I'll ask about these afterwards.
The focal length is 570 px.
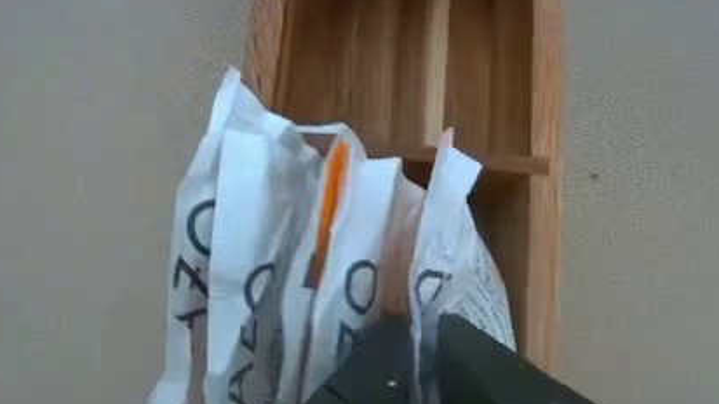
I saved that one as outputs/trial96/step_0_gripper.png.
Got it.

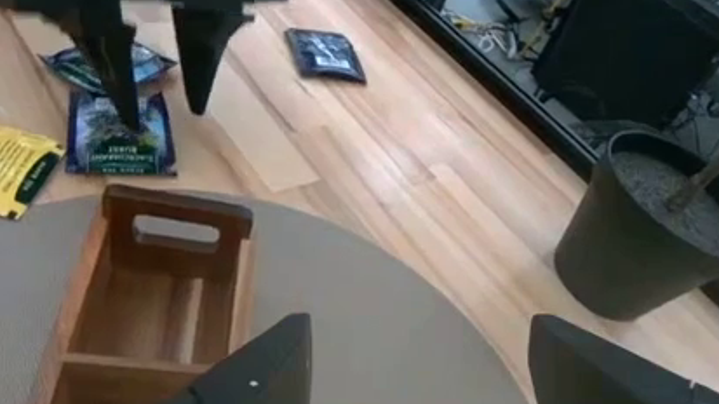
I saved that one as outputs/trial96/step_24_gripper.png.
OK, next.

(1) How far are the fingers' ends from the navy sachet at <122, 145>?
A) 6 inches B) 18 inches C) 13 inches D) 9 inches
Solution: C
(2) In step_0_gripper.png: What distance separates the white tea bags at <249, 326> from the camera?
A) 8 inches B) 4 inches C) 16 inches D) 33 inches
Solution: B
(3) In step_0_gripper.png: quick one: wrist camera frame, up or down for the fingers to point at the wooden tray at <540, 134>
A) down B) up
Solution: B
